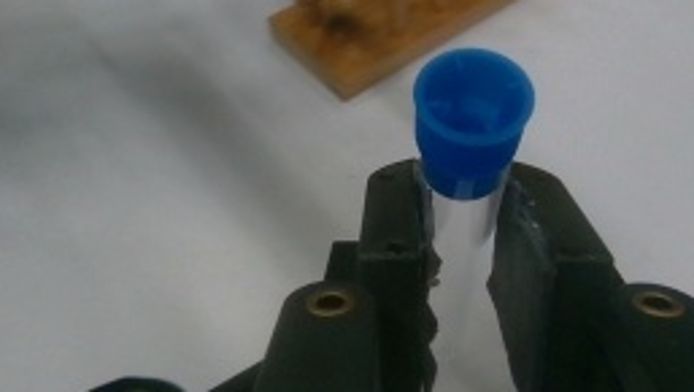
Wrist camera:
* **viewer distance to the spot at pixel x=136, y=90:** 31.6 cm.
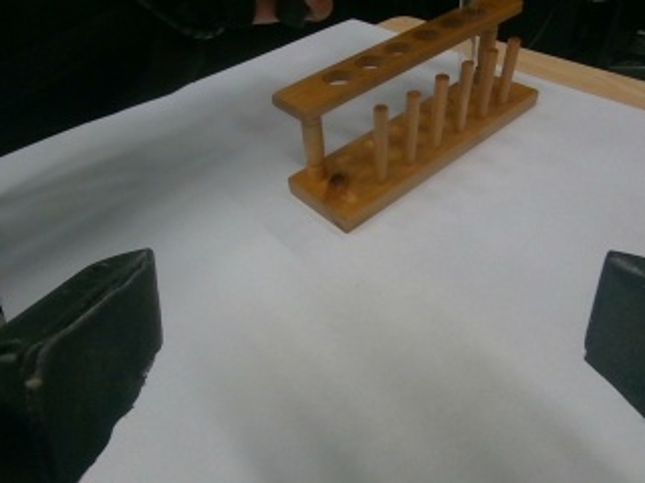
* **viewer distance to the rack at x=406, y=121:** 31.0 cm.
